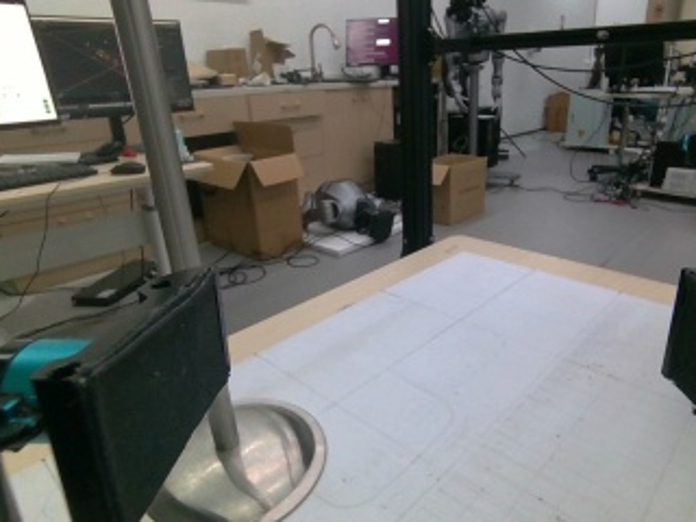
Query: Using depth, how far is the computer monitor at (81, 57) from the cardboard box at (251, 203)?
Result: 95.7 cm
